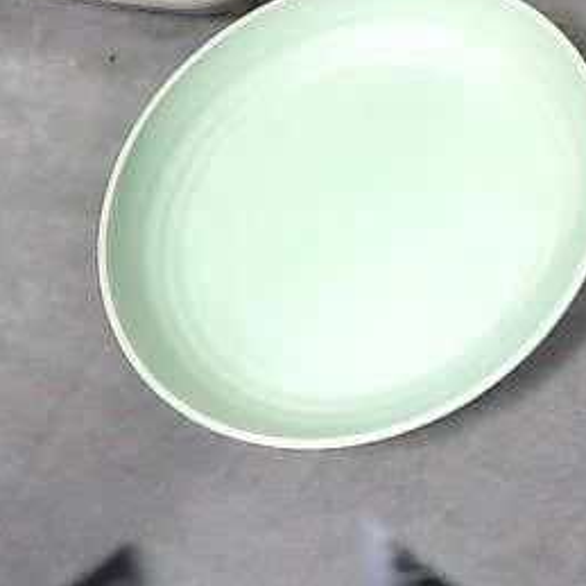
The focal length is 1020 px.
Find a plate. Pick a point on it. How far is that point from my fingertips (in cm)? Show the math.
Where the fingertips would meet: pixel (263, 567), depth: about 13.4 cm
Plate: pixel (360, 204), depth: about 39.3 cm
Ahead = object depth - fingertip depth = 39.3 - 13.4 = 25.9 cm
Right of the fingertips: about 3.7 cm
Down from the fingertips: about -9.0 cm
Straight-line distance = sqrt(ahead^2 + right^2 + down^2) = sqrt(25.9^2 + 3.7^2 + (-9.0)^2) = 27.7 cm
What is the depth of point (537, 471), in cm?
34.2
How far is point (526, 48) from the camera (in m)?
0.374
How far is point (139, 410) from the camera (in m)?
0.408
